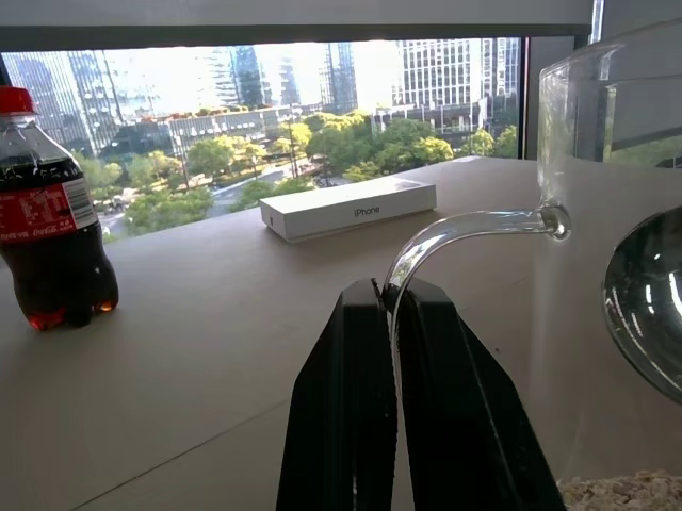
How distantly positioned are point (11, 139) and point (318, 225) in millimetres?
250

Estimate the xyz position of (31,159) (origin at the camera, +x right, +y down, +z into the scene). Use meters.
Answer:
(-0.190, -0.059, 0.252)

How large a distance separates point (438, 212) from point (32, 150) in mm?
358

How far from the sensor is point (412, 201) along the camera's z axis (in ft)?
1.484

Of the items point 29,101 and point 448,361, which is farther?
point 29,101

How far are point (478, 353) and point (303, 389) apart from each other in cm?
3.0

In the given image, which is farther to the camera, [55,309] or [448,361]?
[55,309]

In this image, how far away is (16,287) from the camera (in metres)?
0.279

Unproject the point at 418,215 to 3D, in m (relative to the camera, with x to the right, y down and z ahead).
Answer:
(0.079, -0.044, 0.457)

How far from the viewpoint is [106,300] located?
298 mm

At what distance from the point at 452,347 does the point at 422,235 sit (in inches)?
1.17

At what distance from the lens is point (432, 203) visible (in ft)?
1.523

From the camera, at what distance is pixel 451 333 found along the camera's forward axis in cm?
7.2

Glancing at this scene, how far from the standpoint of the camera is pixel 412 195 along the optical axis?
45.2 cm

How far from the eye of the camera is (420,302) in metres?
0.079

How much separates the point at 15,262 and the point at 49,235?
31 mm

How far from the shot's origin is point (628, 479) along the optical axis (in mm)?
123

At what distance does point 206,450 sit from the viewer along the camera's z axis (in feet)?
0.535

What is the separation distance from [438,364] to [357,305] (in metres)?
0.018

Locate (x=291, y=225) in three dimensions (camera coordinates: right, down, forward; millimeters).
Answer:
(-53, -31, 416)
